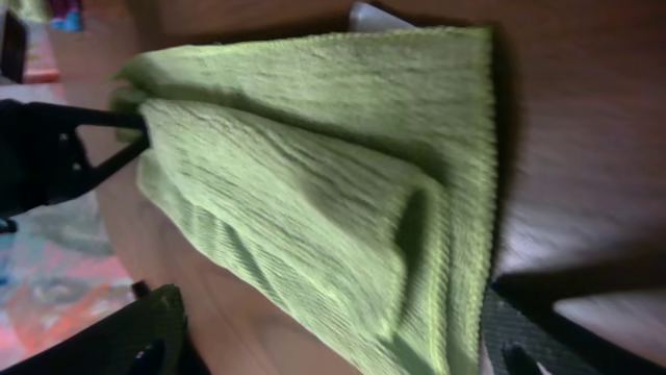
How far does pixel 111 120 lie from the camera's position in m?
0.236

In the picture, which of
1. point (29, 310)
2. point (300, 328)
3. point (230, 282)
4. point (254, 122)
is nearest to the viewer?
point (254, 122)

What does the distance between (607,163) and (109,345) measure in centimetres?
10.3

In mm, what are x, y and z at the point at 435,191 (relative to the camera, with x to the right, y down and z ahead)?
(29, 1, 93)

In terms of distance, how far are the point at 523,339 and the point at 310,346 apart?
0.129 meters

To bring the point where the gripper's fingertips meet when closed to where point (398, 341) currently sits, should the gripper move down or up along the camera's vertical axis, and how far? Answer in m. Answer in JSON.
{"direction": "down", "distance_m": 0.021}

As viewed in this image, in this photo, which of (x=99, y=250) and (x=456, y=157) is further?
(x=99, y=250)

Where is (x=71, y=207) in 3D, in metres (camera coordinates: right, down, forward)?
(-0.900, 0.076, 1.164)

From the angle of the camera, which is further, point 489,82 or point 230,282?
point 230,282

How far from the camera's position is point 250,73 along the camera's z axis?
14.3cm

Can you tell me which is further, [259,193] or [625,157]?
[259,193]

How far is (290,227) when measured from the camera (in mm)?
140

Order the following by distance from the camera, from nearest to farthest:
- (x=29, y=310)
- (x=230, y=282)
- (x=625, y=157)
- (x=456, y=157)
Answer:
1. (x=625, y=157)
2. (x=456, y=157)
3. (x=230, y=282)
4. (x=29, y=310)

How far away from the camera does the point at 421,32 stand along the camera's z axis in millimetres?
85

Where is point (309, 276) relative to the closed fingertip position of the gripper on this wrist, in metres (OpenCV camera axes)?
(-0.008, 0.002, 0.042)

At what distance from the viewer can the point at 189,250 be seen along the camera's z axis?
311 millimetres

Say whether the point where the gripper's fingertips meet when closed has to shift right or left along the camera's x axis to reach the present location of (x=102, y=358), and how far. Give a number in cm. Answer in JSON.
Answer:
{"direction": "left", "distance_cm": 4.2}

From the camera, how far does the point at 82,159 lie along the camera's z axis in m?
0.234

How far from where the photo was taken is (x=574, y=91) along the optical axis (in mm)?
66

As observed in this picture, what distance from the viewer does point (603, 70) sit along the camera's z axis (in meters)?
0.062

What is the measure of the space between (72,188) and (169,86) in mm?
96

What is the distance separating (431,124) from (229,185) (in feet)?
0.367

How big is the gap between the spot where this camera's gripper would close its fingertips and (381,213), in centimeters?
3.2

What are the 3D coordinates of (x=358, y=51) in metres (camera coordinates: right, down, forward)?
(0.008, -0.040, 0.100)

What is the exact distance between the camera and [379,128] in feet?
0.341

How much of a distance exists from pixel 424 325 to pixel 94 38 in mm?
446

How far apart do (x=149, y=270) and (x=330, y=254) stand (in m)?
0.496
